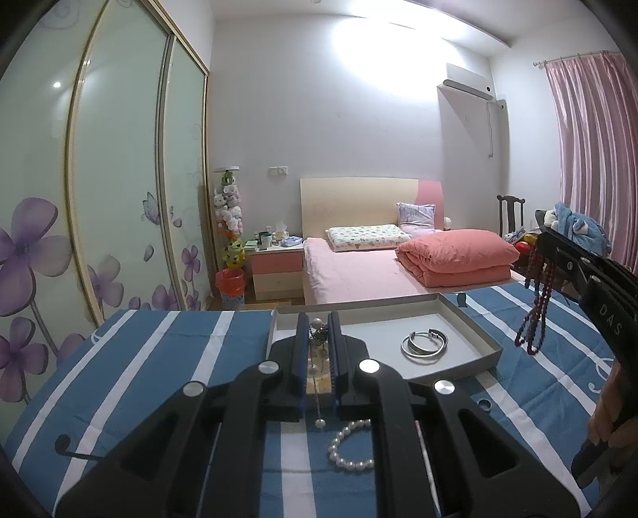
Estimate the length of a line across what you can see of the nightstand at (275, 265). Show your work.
True size ≈ 46.0 cm
Endpoints: (274, 245), (279, 298)
Size in the image = sqrt((279 - 274)^2 + (298 - 245)^2) = 53 px
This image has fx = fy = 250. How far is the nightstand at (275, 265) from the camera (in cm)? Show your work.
Distance from the camera = focal length * true size / size in the image = 250 * 46.0 / 53 = 217.0 cm
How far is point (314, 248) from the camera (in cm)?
198.8
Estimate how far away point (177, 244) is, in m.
1.470
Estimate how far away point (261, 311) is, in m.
0.477
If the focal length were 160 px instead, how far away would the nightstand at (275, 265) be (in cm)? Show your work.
Distance from the camera = focal length * true size / size in the image = 160 * 46.0 / 53 = 138.9 cm
